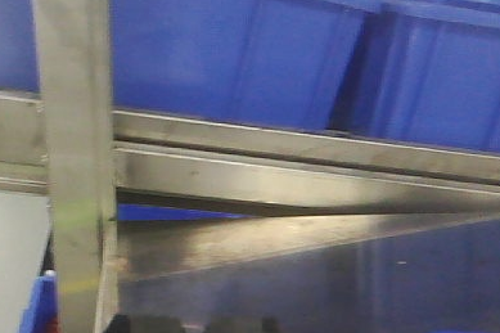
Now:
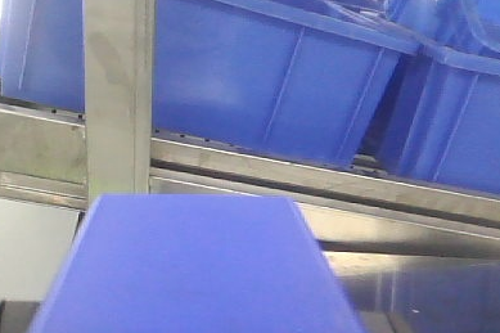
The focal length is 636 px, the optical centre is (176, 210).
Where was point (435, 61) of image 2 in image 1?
[400, 14]
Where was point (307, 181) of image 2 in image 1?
[279, 148]
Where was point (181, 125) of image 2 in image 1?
[146, 102]
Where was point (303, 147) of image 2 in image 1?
[273, 117]
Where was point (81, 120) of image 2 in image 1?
[37, 96]
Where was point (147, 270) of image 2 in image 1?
out of view
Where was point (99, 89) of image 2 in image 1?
[53, 53]
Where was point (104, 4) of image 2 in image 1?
out of view
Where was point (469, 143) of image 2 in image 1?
[441, 98]
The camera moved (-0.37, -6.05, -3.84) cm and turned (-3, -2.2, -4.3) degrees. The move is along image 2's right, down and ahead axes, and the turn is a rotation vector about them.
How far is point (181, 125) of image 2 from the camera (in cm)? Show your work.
In image 1: (146, 102)
Lens distortion: small
With the camera's turn undone = (146, 102) rotated by (3, 2.2, 4.3) degrees = (180, 66)
Parallax in y = 66 − 125 = -59 px
Pixels from centre = 66 − 210 = -144 px
Depth = (focal length × move down − pixels from centre × move ahead) / parallax = (636 × (-6.05) − (-144) × (-3.84)) / (-59) = (-3847.8 − 552.96) / (-59) = -4400.76 / (-59) = 74.6 cm
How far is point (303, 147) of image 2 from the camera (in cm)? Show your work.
In image 1: (273, 117)
Lens distortion: small
With the camera's turn undone = (273, 117) rotated by (3, 2.2, 4.3) degrees = (307, 91)
Parallax in y = 91 − 147 = -56 px
Pixels from centre = 91 − 210 = -119 px
Depth = (focal length × move down − pixels from centre × move ahead) / parallax = (636 × (-6.05) − (-119) × (-3.84)) / (-56) = (-3847.8 − 456.96) / (-56) = -4304.76 / (-56) = 76.9 cm
